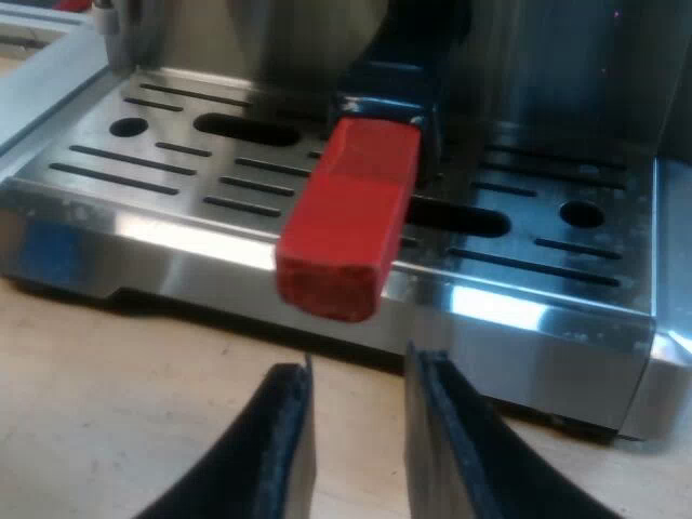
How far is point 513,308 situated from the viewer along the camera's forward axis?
0.245 metres

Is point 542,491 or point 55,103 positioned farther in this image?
point 55,103

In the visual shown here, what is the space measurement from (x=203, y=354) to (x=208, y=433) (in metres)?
0.042

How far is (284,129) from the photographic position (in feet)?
1.098

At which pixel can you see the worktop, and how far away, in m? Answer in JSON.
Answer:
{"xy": [108, 410], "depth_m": 0.278}

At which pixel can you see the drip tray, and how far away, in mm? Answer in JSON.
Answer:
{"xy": [162, 151], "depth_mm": 317}

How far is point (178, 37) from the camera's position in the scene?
1.175 feet

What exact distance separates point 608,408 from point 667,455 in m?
0.040

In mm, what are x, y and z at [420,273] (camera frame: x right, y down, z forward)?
(25, 1, 257)

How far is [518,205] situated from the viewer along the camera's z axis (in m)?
0.285

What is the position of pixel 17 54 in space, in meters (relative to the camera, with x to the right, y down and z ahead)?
(-0.253, -0.162, 0.498)

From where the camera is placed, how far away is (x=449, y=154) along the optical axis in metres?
0.316

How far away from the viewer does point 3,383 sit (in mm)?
289

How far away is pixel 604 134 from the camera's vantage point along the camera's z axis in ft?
1.052

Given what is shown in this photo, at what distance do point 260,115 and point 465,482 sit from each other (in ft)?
0.961

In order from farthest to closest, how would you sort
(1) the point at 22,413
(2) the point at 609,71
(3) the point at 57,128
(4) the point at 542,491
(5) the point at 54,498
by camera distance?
1. (3) the point at 57,128
2. (2) the point at 609,71
3. (1) the point at 22,413
4. (5) the point at 54,498
5. (4) the point at 542,491

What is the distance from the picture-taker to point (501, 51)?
311 mm

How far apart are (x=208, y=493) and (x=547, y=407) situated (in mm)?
204

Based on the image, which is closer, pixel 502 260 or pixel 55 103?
pixel 502 260

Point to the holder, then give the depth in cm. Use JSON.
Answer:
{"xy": [349, 222], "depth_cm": 12.9}
